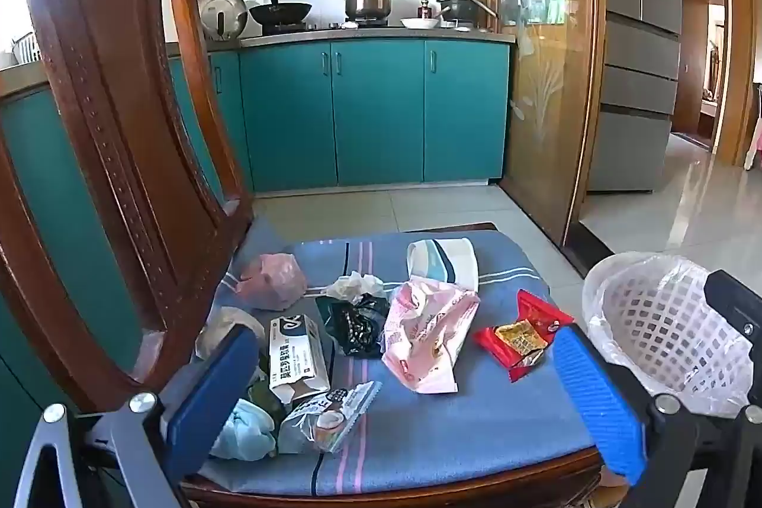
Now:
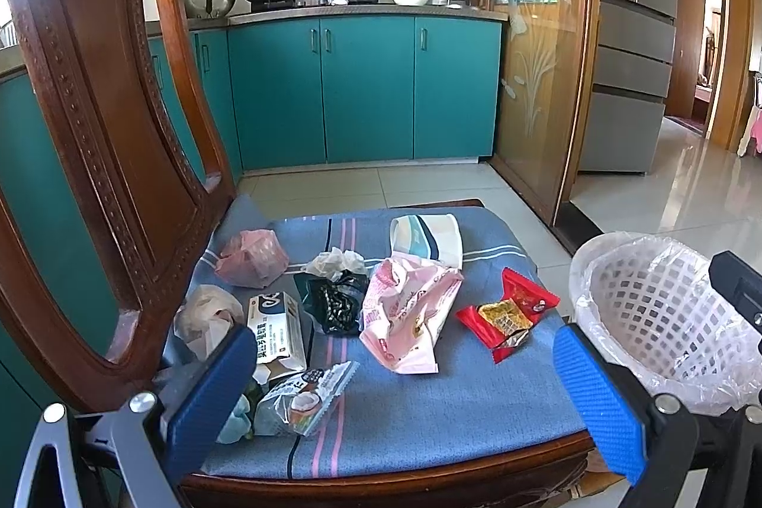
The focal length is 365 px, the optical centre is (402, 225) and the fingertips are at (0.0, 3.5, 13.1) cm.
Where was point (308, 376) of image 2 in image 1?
[332, 395]
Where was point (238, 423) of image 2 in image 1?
[263, 440]
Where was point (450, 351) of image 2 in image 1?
[468, 371]
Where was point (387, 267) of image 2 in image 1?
[407, 291]
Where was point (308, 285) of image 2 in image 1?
[330, 308]
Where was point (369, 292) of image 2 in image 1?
[390, 315]
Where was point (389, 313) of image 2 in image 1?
[409, 335]
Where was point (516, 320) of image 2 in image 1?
[531, 339]
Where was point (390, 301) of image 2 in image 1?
[410, 323]
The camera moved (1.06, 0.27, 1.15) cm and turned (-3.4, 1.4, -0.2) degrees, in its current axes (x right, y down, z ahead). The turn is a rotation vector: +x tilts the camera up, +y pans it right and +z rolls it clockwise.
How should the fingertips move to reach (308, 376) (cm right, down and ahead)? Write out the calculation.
In image 1: (332, 395)
Lens distortion: too large to triangulate
Estimated depth ~ 26.2 cm
Right of the camera ~ -7.4 cm
Down from the camera ~ 11.8 cm
Offset = (right, down, depth) - fingertips = (-7.4, 11.8, 26.2) - (0.0, 3.5, 13.1) = (-7.4, 8.3, 13.1) cm
Would closing now pinch that exact spot? no
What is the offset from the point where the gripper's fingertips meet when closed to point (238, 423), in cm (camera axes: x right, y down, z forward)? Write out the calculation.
In image 1: (263, 440)
Lens distortion: too large to triangulate
Estimated depth ~ 22.9 cm
Right of the camera ~ -12.6 cm
Down from the camera ~ 15.2 cm
Offset = (right, down, depth) - fingertips = (-12.6, 15.2, 22.9) - (0.0, 3.5, 13.1) = (-12.6, 11.7, 9.8) cm
Would closing now pinch that exact spot? no
